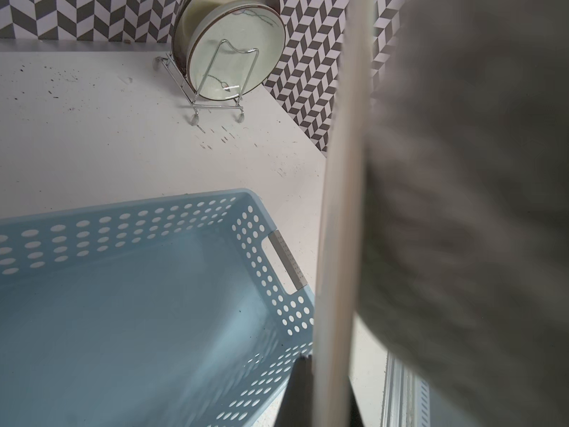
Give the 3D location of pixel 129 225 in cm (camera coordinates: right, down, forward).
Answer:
(-15.9, 1.2, 25.7)

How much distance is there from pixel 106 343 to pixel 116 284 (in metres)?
0.06

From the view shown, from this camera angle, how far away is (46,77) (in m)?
0.35

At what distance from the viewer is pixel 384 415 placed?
362mm

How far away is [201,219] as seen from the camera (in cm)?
33.7

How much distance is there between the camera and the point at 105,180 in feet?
1.04

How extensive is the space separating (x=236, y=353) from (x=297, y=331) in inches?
3.16

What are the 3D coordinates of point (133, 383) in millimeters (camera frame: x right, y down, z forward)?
(-143, 153, 230)

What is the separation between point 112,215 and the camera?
23.2 cm

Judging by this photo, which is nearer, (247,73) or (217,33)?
(217,33)

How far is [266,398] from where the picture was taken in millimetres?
223

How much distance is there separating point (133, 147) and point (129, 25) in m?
0.23

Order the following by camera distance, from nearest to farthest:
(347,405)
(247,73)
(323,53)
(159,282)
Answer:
(347,405), (159,282), (247,73), (323,53)

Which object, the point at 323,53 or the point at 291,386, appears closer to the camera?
the point at 291,386

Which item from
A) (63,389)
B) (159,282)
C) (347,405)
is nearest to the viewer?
(347,405)

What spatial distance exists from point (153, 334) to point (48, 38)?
0.41 meters

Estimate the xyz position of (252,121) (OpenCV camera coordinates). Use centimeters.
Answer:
(-7.1, -20.2, 57.9)

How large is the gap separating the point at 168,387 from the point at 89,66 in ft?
1.46

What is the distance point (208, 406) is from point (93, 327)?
13.6cm

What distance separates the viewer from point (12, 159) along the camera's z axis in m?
0.28

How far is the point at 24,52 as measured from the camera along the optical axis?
34.9 cm

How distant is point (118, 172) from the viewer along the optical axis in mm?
335

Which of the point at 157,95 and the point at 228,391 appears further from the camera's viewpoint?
the point at 157,95
